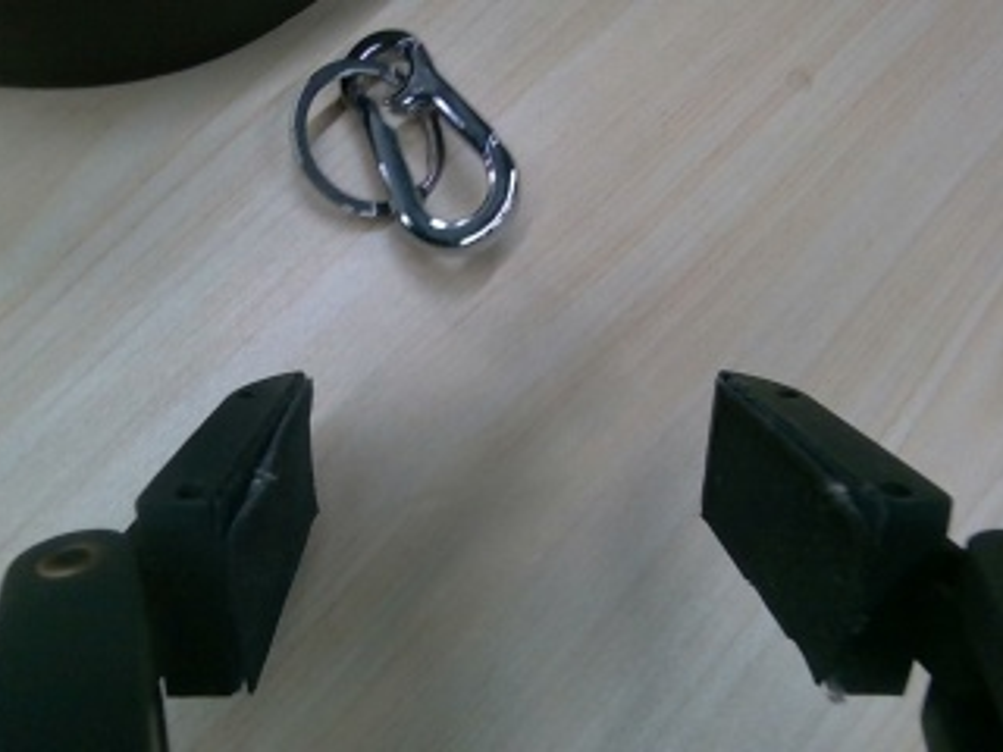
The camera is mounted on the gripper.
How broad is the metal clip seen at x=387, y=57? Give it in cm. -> Probably around 3 cm.
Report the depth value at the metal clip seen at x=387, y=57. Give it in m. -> Somewhere near 0.13 m.
